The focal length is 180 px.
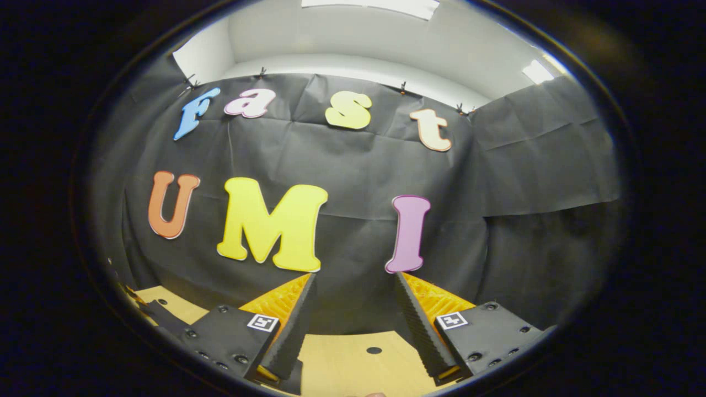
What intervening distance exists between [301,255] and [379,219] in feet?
0.885

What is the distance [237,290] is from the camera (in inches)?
19.62

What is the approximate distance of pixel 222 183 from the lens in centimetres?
50.6

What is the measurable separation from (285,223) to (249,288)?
298 millimetres

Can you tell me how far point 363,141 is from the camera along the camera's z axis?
560 millimetres

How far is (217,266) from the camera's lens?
490mm

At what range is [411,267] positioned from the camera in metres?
0.543

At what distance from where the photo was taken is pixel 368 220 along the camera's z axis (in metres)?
0.556

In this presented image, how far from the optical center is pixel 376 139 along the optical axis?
0.563m

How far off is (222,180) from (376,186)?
53.4 centimetres

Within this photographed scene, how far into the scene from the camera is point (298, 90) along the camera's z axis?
53.2 centimetres

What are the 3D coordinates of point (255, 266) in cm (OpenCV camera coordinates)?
(-30.8, 18.8, 51.4)

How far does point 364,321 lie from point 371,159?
0.656 meters

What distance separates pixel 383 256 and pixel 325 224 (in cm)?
21.6

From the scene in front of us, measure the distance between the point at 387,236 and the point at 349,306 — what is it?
0.312 meters

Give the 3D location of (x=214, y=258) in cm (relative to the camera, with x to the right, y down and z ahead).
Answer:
(-47.4, 17.2, 49.0)

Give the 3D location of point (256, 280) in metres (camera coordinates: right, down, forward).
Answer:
(-0.311, 0.244, 0.511)

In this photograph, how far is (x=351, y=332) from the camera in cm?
56.6
